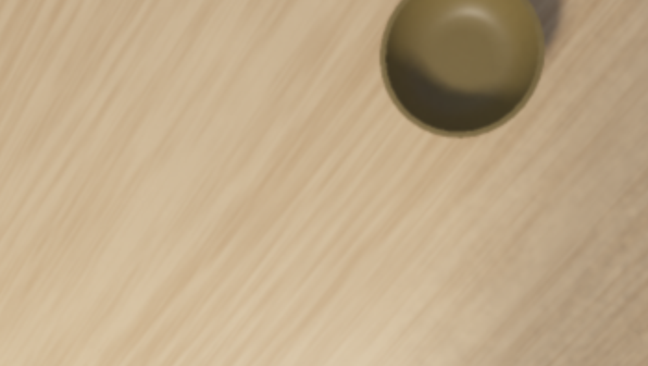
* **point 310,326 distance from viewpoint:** 371 millimetres.
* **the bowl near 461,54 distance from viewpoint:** 325 millimetres.
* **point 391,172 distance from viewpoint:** 347 millimetres.
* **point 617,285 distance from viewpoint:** 317 millimetres.
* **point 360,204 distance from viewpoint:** 354 millimetres.
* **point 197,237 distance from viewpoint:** 387 millimetres.
